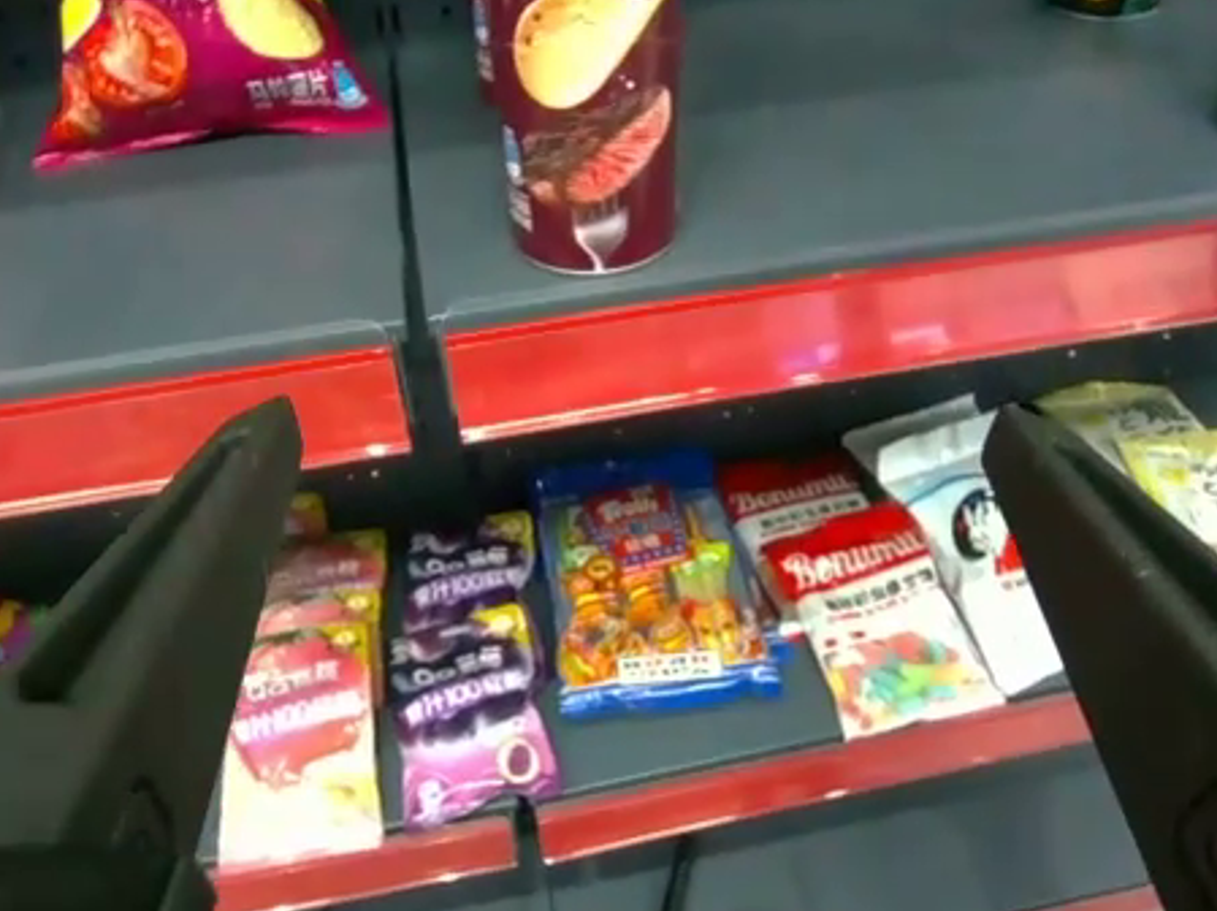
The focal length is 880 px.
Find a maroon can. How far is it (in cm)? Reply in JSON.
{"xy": [584, 134], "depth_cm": 29.4}
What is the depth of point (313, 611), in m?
0.686
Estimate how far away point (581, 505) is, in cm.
74.0
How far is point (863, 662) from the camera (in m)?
0.653
